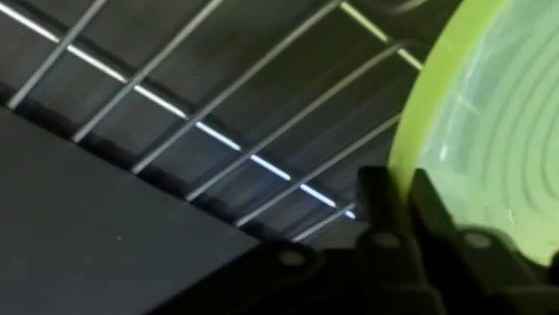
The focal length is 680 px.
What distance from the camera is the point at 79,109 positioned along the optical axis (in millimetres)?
282

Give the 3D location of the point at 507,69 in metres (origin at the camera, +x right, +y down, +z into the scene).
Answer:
(0.058, -0.022, 0.172)

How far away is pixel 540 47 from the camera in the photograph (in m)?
0.171

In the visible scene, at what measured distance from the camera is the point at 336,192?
32.1cm

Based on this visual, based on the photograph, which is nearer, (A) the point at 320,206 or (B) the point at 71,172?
(B) the point at 71,172

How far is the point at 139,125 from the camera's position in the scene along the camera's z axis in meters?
0.291

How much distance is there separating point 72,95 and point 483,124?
171 millimetres

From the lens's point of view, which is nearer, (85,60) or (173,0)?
(173,0)

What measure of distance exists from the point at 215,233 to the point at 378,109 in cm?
9.7

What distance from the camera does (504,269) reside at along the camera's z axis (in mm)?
119

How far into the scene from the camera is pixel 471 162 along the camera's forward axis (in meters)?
0.186

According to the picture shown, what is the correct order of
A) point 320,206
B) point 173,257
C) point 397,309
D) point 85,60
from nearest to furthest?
1. point 397,309
2. point 85,60
3. point 173,257
4. point 320,206

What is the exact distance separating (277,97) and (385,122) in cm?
4.8

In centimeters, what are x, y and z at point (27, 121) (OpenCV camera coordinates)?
(-10.5, -1.5, 27.8)

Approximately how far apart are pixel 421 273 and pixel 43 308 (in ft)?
0.519

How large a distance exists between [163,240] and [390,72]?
119 mm

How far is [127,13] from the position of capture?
24.8cm

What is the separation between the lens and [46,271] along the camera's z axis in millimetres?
241

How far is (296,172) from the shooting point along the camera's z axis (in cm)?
31.2

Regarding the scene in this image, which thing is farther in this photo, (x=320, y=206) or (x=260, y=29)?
(x=320, y=206)

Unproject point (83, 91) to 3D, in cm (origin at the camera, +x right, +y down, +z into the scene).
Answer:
(-8.1, -2.7, 27.5)

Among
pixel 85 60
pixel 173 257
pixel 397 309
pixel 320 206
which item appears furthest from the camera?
pixel 320 206
